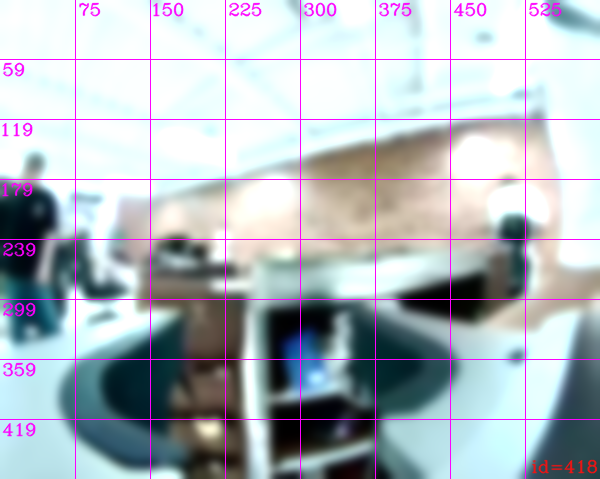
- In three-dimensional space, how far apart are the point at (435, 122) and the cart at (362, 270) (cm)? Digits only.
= 287.0
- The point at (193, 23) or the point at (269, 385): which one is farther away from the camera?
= point at (193, 23)
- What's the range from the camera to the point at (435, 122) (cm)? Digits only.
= 220.0
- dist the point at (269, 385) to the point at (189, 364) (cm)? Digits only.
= 20.4
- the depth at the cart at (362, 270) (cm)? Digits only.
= 45.9
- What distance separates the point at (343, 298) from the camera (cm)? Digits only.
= 44.9
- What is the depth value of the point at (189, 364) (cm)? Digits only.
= 38.6
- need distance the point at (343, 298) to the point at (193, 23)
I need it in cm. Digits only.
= 219.3
